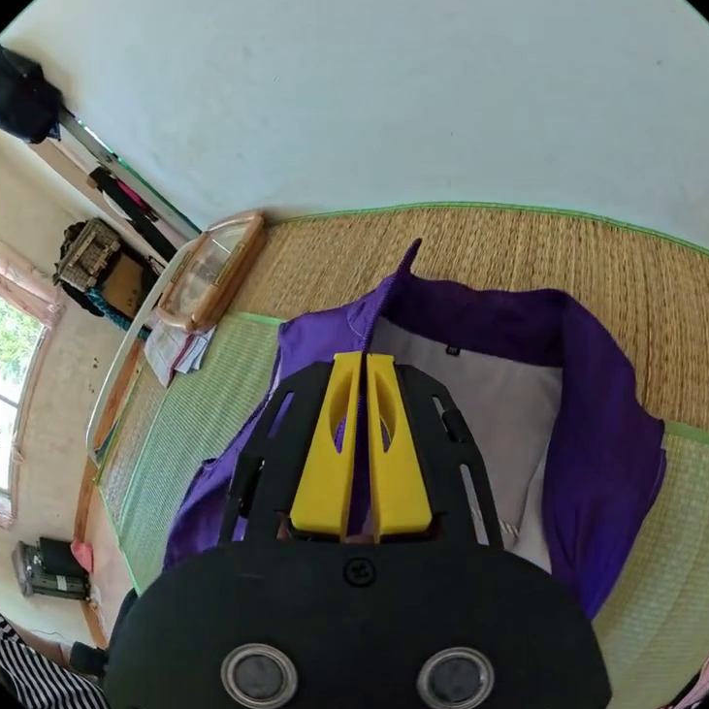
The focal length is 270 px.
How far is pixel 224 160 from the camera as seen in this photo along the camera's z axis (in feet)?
1.63

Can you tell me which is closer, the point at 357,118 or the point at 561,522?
the point at 561,522

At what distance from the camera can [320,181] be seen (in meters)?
0.47

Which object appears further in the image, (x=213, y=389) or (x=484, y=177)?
(x=213, y=389)

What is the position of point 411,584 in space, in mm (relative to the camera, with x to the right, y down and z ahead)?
(11, 44, 41)

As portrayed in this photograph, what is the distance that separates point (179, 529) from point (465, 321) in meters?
0.57

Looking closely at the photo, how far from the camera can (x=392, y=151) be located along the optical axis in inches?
13.71

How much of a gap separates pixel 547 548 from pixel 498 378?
0.17 metres

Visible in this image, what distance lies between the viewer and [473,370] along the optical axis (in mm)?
275

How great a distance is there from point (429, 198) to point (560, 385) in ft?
1.17

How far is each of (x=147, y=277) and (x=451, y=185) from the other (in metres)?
2.30

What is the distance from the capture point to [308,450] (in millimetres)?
75

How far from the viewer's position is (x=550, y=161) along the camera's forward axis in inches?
9.32

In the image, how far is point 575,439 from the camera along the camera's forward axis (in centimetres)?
17.2

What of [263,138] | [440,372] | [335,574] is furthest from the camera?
[263,138]

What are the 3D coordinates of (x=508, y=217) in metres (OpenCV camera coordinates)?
(0.224, -0.201, 0.329)

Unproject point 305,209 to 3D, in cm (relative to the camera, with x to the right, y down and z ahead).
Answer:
(-11.6, -33.6, 57.7)

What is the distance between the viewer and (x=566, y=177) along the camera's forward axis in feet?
0.79

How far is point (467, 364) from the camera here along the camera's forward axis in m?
0.28

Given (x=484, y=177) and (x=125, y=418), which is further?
(x=125, y=418)

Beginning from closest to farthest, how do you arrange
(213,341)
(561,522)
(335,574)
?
(335,574) < (561,522) < (213,341)

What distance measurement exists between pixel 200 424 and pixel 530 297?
1.915 ft

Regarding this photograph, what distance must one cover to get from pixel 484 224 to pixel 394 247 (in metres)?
0.14
